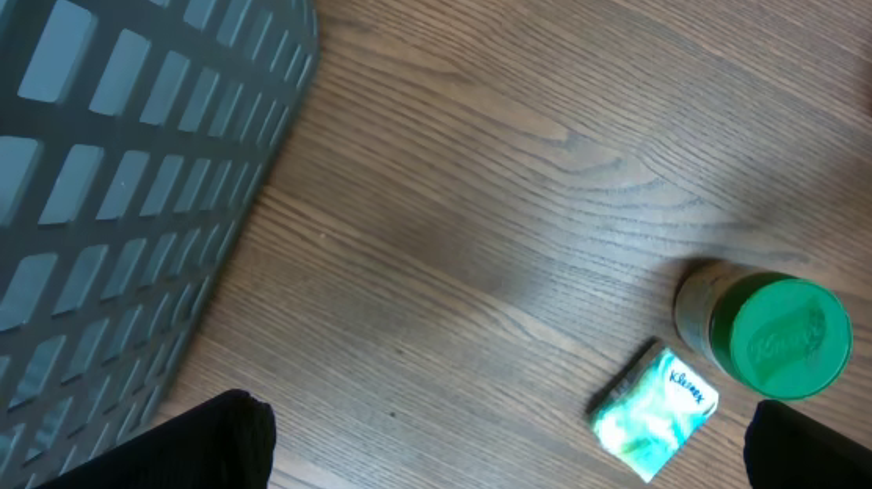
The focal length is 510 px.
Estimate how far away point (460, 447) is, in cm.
35.2
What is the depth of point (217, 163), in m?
0.24
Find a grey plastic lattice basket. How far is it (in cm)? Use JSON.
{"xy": [159, 47], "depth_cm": 16.1}
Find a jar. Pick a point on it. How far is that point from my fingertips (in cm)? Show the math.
Where the fingertips would meet: at (498, 422), depth ≈ 9.5 cm
Jar: at (761, 320), depth ≈ 26.3 cm
Ahead = object depth - fingertip depth = 26.3 - 9.5 = 16.8 cm
Right of the fingertips ≈ 13.5 cm
Down from the fingertips ≈ 0.7 cm
Straight-line distance = √(ahead² + right² + down²) = √(16.8² + 13.5² + 0.7²) = 21.6 cm
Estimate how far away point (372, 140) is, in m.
0.34
